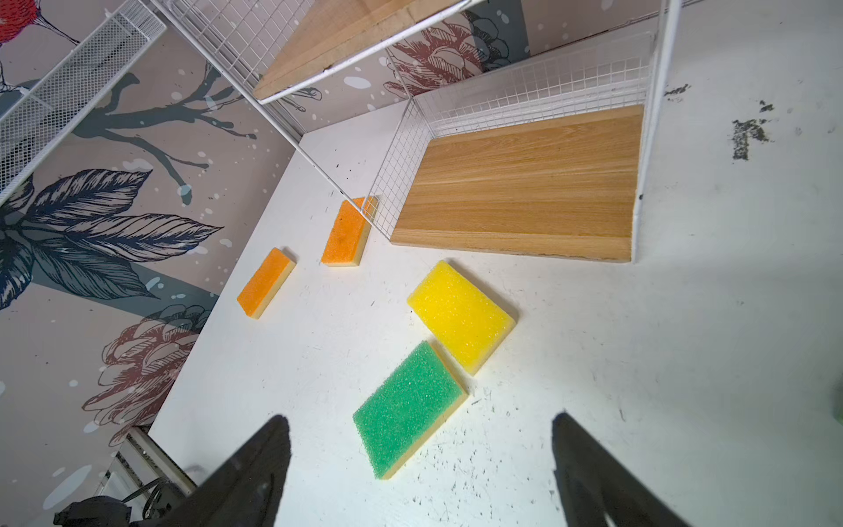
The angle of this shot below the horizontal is 49°.
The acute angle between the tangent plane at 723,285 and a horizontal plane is 0°.
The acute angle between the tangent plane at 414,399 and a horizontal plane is 1°.
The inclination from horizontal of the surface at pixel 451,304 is 1°.
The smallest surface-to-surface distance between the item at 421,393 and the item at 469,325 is 0.01 m.
